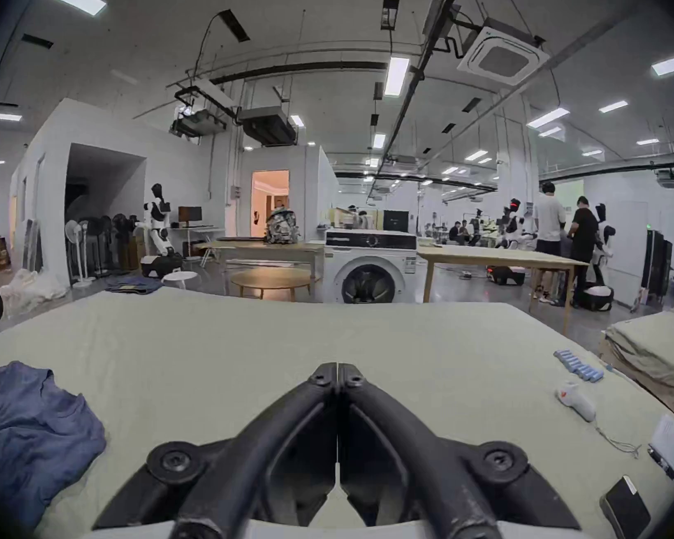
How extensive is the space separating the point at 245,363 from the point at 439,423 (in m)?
0.443

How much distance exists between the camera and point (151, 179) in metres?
3.708

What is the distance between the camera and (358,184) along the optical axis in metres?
8.282

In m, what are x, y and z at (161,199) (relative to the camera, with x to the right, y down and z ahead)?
(-2.853, -1.114, 2.985)

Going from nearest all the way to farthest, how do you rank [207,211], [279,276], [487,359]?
[487,359], [279,276], [207,211]

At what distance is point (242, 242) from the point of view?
5.721 ft

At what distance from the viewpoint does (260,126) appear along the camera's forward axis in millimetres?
4709

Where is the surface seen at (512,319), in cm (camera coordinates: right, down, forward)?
(70.7, 20.6, 76.1)

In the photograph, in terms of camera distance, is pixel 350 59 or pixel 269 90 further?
pixel 269 90

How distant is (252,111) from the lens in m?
4.396

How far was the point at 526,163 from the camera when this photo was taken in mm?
4632

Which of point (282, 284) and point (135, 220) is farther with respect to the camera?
point (135, 220)

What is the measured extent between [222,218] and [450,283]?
5563 mm

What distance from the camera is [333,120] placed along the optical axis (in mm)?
7887

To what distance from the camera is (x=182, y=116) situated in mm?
4159

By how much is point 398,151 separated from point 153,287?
9439 mm

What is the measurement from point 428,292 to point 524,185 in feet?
20.047

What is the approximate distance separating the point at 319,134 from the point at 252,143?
10.303 feet

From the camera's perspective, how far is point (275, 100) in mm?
6311

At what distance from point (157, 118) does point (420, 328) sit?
7108 mm

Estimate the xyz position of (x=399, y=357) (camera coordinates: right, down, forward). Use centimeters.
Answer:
(16.3, 23.1, 56.8)

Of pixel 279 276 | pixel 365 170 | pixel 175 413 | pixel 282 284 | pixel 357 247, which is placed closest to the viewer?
pixel 175 413
